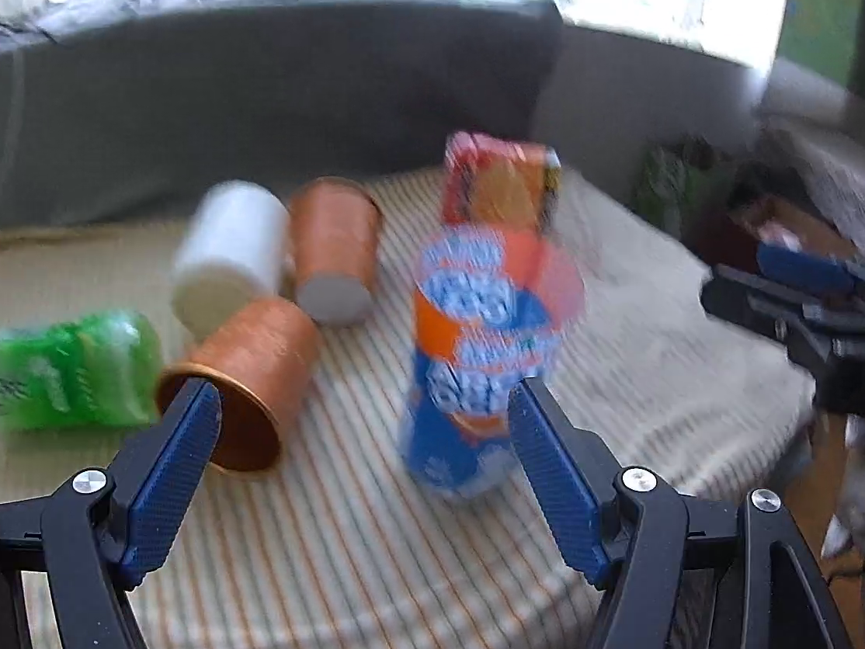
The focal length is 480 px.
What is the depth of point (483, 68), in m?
0.529
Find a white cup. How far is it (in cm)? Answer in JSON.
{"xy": [228, 262], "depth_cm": 27.7}
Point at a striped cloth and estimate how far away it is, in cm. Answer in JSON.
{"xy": [319, 584], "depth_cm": 18.3}
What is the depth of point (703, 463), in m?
0.221
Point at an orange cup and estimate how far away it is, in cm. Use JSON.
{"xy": [258, 360], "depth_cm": 22.0}
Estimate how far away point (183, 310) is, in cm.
28.7
